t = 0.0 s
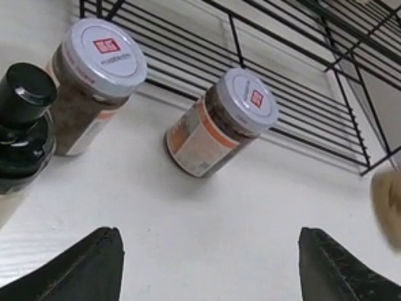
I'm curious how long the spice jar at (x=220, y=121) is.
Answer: 110 millimeters
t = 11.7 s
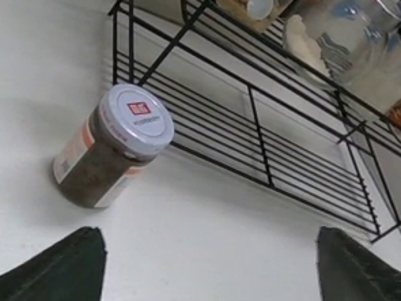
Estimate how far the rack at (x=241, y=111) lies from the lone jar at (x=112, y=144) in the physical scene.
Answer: 344 millimeters
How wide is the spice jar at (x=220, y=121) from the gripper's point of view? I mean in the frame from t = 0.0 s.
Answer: 58 millimeters
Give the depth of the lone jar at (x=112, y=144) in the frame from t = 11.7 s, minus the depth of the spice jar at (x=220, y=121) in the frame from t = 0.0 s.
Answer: -59 millimeters
